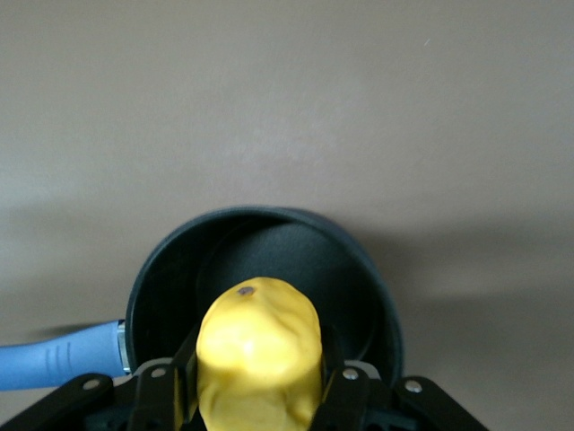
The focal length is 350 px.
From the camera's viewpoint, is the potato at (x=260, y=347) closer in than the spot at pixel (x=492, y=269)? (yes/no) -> yes
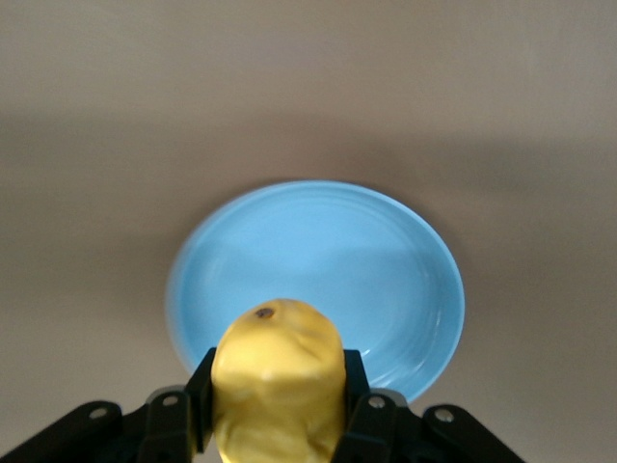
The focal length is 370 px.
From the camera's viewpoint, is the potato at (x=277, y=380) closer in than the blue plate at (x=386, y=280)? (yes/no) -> yes
